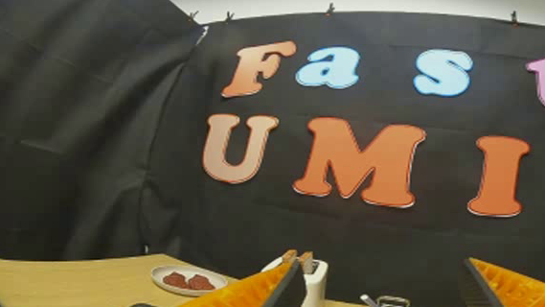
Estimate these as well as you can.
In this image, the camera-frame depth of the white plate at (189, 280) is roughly 82.5 cm.
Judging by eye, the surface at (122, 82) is 106.7 cm from the camera.
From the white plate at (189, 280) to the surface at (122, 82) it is 80.5 cm.
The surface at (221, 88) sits 119.6 cm from the camera.
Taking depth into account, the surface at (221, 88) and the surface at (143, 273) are 79.7 cm apart.
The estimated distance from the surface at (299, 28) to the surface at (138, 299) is 115.0 cm.
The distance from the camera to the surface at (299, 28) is 113.8 cm.
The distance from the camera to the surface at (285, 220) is 96.5 cm.
